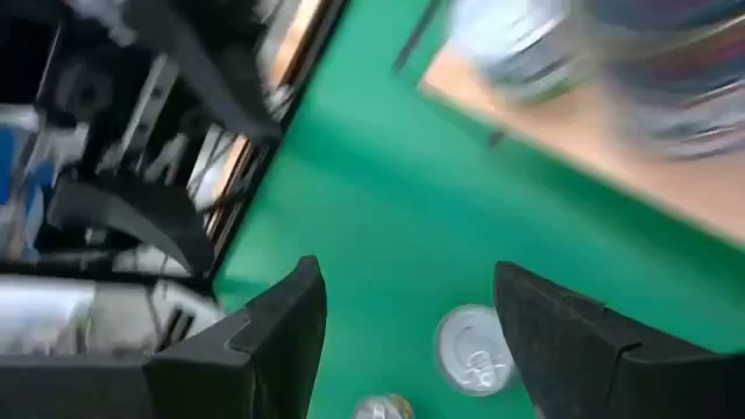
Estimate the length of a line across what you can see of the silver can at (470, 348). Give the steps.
Actual span ≈ 8.7 cm
Edges: (456, 308), (487, 395)
Span in pixels = sqrt((487 - 456)^2 + (395 - 308)^2) = 92 px
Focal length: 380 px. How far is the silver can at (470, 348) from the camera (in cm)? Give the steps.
Depth = focal length * actual span / span in pixels = 380 * 8.7 / 92 = 35.9 cm
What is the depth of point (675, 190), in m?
0.20
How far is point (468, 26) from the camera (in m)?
0.24
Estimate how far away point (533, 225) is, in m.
0.40
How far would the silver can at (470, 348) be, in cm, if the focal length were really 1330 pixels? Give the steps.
Depth = focal length * actual span / span in pixels = 1330 * 8.7 / 92 = 125.8 cm
